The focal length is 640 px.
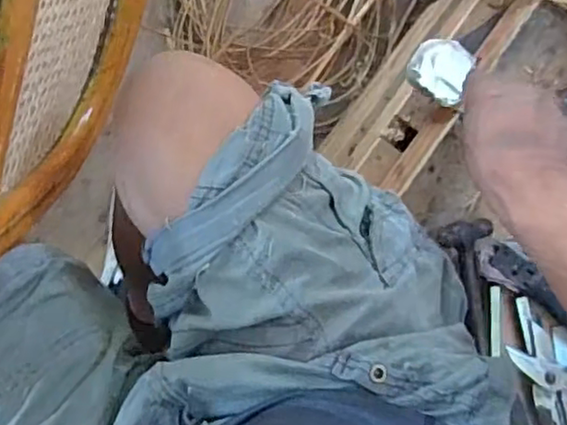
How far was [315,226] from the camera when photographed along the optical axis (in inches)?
16.41

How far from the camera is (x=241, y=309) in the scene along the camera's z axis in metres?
0.418

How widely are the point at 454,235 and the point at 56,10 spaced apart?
0.364 m

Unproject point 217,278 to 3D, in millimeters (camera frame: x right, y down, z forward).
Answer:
(-44, 42, 424)

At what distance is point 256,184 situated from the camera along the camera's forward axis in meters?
0.405

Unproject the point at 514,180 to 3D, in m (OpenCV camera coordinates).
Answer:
(0.149, -0.023, 0.421)

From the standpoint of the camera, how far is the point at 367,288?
0.422 metres

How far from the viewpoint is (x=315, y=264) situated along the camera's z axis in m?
0.414

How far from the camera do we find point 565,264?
399mm

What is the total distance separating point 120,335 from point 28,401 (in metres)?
0.078

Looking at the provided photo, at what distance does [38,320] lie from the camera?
1.559 ft

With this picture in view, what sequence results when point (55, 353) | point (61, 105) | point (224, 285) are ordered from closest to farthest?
1. point (224, 285)
2. point (55, 353)
3. point (61, 105)

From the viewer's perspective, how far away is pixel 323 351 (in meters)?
0.413

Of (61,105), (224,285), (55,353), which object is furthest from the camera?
(61,105)

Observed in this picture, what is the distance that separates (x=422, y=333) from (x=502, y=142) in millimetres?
137

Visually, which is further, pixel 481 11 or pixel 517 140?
pixel 481 11

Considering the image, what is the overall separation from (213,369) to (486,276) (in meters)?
0.253

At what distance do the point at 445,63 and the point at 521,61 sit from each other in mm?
63

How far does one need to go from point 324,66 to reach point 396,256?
395 mm

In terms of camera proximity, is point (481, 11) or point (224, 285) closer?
point (224, 285)

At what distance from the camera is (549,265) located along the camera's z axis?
1.329ft

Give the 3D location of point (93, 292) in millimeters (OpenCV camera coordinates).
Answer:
(-163, 67, 550)

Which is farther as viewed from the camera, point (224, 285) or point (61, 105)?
point (61, 105)
